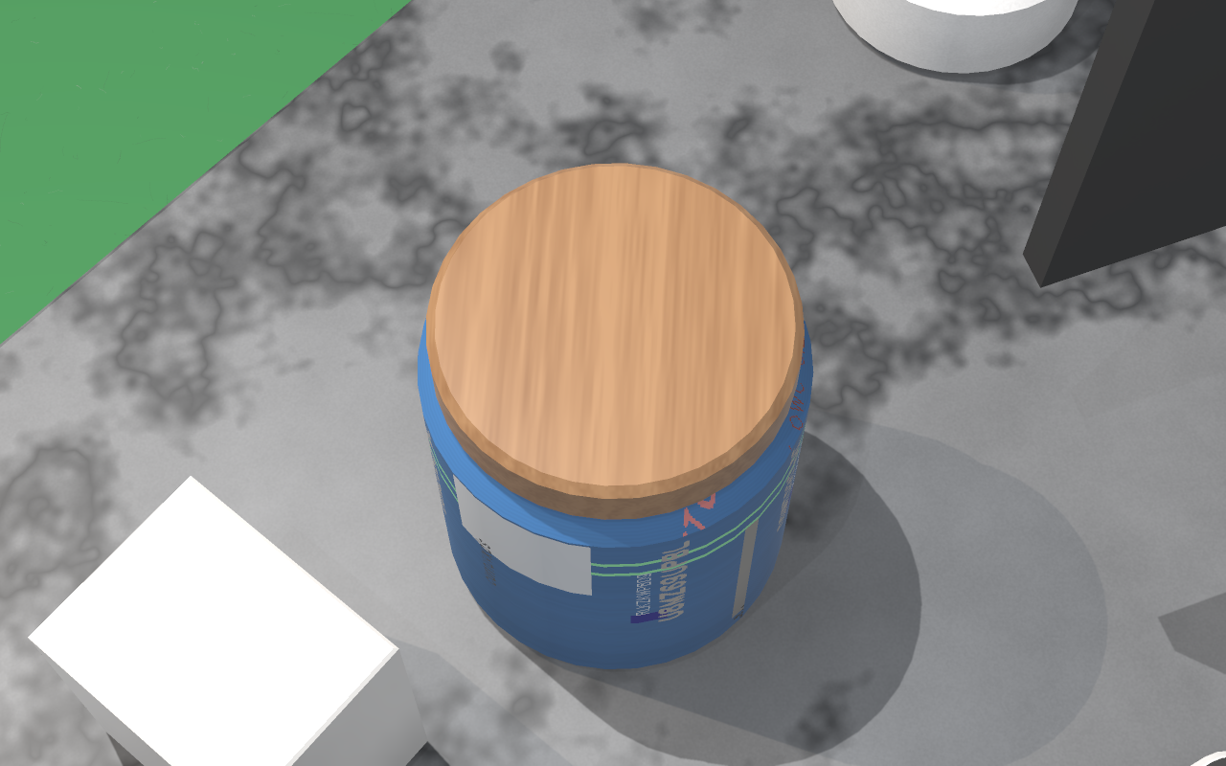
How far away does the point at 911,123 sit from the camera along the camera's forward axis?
22.06 inches

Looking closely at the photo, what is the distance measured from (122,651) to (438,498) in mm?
113

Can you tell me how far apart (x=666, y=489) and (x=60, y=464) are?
0.636 feet

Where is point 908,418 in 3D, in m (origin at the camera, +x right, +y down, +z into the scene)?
(0.077, 0.009, 0.520)

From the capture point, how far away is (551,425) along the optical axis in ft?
1.316

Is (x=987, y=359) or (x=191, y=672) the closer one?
(x=191, y=672)

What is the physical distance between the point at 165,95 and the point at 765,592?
92.8 cm

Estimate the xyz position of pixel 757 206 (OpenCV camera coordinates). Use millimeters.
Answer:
(40, -49, 549)

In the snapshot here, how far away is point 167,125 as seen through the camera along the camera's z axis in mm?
1319

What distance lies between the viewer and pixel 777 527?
1.512ft

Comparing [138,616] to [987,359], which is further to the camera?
[987,359]

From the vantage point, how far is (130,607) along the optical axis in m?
0.422

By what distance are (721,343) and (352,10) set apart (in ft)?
3.286

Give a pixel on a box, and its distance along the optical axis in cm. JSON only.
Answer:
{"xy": [227, 652], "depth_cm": 41.8}

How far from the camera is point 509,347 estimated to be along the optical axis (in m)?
0.409

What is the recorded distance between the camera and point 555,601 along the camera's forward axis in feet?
1.468

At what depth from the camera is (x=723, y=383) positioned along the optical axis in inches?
15.95

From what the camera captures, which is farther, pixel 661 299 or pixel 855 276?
pixel 855 276
